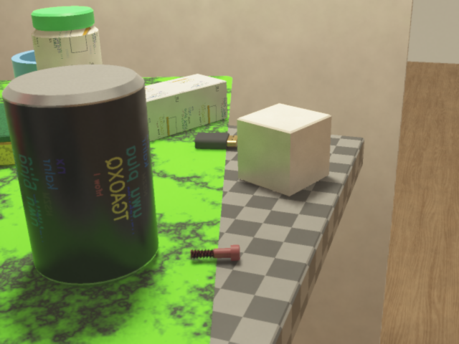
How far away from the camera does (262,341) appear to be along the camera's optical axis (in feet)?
0.896

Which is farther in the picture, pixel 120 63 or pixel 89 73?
pixel 120 63

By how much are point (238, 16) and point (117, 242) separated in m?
0.656

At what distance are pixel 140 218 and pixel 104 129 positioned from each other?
0.059 meters

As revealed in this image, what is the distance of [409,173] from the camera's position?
260.6cm

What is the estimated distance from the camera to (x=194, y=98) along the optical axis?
0.552m

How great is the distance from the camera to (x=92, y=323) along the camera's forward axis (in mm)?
288

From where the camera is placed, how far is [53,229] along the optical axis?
0.301 m

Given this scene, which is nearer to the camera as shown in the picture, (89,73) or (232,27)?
(89,73)

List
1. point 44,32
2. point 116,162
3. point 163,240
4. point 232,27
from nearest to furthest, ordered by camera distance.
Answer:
point 116,162
point 163,240
point 44,32
point 232,27

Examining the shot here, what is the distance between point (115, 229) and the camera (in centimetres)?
30.6

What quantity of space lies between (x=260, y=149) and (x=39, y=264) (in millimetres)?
178

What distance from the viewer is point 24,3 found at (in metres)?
1.025

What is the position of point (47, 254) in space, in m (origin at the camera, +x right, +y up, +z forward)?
(-0.099, -0.045, 0.311)

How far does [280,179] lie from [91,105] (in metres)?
0.178

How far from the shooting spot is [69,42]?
51.1 cm

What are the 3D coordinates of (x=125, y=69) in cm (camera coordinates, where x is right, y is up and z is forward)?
(-5.9, 5.8, 32.1)
